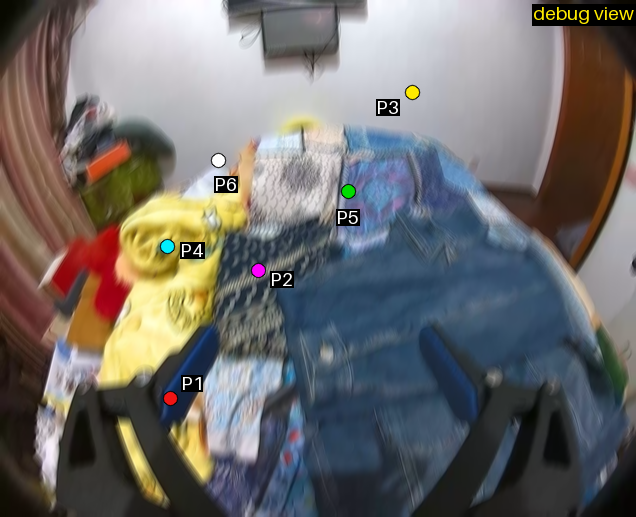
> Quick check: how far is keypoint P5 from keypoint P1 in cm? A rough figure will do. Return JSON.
{"value_cm": 58}
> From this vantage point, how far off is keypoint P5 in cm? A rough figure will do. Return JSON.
{"value_cm": 59}
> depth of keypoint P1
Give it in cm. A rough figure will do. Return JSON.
{"value_cm": 6}
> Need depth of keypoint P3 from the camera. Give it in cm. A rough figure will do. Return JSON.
{"value_cm": 116}
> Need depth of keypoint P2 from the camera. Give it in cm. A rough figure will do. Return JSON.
{"value_cm": 39}
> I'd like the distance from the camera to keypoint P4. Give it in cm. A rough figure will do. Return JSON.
{"value_cm": 37}
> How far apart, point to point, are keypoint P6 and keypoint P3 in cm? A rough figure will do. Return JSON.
{"value_cm": 129}
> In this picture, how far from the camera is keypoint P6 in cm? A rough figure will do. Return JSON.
{"value_cm": 140}
